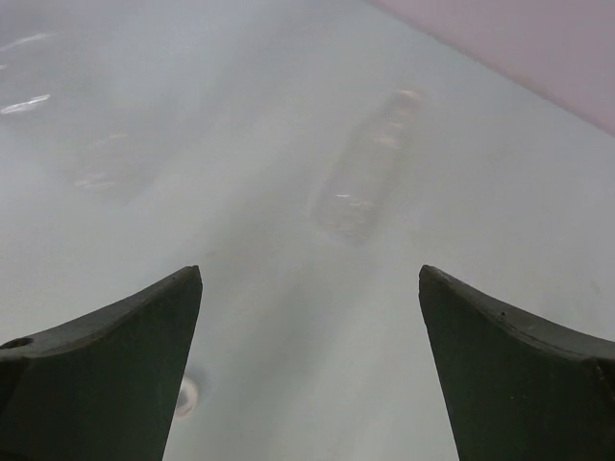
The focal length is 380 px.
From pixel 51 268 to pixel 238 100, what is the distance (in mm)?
269

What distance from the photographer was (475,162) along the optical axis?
45.7 centimetres

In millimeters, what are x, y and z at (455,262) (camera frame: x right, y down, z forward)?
(151, 32, 396)

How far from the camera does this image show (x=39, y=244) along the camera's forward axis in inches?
13.82

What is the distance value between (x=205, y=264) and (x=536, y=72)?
500 mm

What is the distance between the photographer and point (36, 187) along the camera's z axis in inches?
14.74

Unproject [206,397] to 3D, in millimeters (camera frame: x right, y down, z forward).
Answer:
(-89, 138, 314)

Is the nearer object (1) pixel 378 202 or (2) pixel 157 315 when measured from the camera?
(2) pixel 157 315

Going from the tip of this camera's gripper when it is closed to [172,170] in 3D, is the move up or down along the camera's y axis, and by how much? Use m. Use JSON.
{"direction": "up", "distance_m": 0.084}

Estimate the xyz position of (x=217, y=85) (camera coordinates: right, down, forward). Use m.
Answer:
(-0.116, -0.180, 0.459)

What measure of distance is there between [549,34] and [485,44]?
0.077 meters

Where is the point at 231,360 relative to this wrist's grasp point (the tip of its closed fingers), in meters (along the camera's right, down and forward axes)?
(-0.070, 0.095, 0.180)

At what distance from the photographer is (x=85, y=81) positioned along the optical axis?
17.23 inches

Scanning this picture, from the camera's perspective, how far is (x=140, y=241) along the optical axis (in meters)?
0.364

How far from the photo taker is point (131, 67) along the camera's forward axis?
0.455 meters

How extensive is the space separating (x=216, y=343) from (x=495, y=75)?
1.680ft

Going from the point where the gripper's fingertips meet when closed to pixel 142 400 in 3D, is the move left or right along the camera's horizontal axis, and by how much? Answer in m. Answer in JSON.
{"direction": "left", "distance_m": 0.044}

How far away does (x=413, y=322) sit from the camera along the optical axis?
0.363m

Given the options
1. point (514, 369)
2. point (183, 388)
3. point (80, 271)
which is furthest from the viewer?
point (80, 271)

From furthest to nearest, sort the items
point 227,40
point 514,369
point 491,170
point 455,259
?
point 227,40 > point 491,170 > point 455,259 > point 514,369

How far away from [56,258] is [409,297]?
1.114 ft

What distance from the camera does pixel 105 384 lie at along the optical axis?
0.082m

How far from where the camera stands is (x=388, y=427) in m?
0.321

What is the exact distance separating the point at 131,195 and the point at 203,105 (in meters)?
0.140

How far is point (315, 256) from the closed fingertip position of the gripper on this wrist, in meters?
0.230
